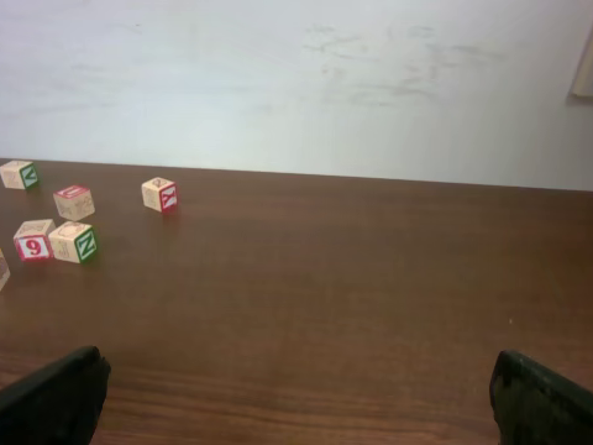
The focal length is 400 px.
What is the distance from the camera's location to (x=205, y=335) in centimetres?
32.9

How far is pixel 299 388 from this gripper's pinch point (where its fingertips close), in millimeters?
210

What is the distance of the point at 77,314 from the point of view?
0.343m

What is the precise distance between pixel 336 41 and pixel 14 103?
0.493 meters

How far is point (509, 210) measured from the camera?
1.790 ft

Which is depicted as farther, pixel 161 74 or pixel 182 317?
pixel 161 74

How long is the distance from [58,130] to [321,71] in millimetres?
418

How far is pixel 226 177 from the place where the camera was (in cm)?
61.1

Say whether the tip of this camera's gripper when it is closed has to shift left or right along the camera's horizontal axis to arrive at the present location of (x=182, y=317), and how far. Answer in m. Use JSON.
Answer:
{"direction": "left", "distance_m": 0.098}

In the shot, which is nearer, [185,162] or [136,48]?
[136,48]

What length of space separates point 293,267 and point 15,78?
515 millimetres

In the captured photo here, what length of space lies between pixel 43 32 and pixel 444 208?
602 mm

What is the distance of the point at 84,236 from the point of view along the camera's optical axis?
410mm

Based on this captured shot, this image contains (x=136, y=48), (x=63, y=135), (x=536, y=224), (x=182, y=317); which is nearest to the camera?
(x=182, y=317)

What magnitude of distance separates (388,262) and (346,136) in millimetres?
240

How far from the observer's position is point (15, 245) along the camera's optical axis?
0.401 meters

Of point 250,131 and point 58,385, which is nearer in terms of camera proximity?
point 58,385

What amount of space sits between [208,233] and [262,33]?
277 mm

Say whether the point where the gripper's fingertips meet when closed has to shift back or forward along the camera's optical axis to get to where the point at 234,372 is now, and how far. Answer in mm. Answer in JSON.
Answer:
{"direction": "forward", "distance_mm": 203}

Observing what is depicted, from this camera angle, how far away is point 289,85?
563 mm

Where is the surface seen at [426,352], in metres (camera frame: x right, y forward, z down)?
(0.104, 0.320, 0.104)

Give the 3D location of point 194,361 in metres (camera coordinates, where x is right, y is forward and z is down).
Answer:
(-0.078, 0.305, 0.106)

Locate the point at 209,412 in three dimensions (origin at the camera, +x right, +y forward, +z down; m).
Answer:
(-0.059, 0.269, 0.127)

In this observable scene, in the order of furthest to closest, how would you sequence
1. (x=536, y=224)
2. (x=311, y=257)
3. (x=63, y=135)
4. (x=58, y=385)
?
1. (x=63, y=135)
2. (x=536, y=224)
3. (x=311, y=257)
4. (x=58, y=385)

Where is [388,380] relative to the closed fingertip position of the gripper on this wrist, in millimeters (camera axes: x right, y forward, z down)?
(68, 201, 82)

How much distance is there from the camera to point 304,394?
28.3 centimetres

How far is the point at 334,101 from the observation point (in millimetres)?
571
